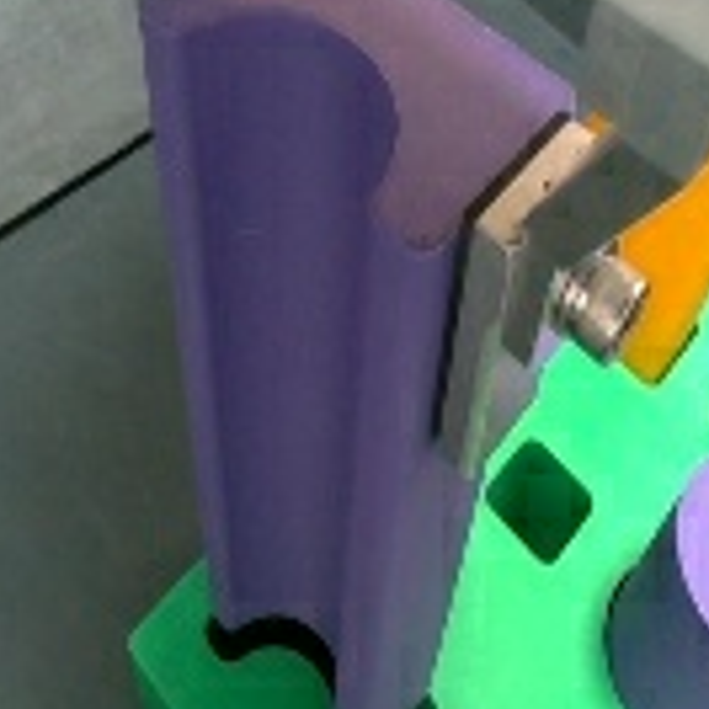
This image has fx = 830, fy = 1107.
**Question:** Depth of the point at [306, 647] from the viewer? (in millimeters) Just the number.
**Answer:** 286

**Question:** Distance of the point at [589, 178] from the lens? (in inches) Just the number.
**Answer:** 4.1

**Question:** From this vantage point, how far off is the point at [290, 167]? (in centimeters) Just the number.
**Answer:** 15.2

